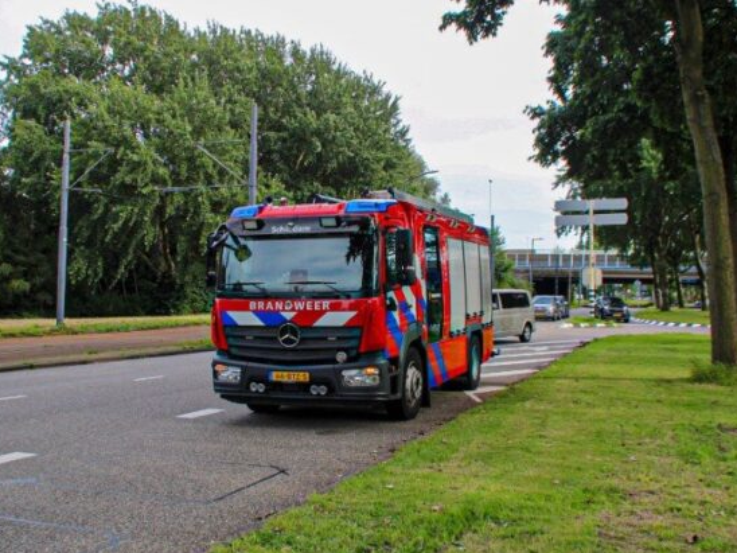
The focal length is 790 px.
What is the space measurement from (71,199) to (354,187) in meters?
15.7

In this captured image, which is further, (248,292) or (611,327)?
(611,327)

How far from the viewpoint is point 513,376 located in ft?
51.1

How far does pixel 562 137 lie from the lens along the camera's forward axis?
27259 mm

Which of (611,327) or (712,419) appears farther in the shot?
(611,327)

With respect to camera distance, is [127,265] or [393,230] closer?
[393,230]

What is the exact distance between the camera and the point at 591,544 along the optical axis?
14.6ft

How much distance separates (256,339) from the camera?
30.7 ft

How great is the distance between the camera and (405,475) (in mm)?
6196

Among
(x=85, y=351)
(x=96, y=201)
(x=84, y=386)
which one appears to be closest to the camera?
(x=84, y=386)

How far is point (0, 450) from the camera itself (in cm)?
757

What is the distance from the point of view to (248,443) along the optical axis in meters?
8.19

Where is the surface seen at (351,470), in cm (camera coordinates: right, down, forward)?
(-15, 169, 694)

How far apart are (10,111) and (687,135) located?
39366 millimetres

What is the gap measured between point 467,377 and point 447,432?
4704mm

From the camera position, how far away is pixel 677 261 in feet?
198

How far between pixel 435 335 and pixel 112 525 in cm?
630

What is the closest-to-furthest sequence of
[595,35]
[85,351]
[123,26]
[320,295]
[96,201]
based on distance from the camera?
[320,295] < [595,35] < [85,351] < [96,201] < [123,26]

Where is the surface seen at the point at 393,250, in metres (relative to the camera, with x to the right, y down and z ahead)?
(0.29, -0.30, 9.40)

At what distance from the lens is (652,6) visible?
608 inches

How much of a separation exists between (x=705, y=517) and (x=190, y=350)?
19071 mm

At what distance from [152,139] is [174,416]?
3058 cm

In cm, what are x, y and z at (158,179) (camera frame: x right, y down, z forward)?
(-1025, -472, 3830)
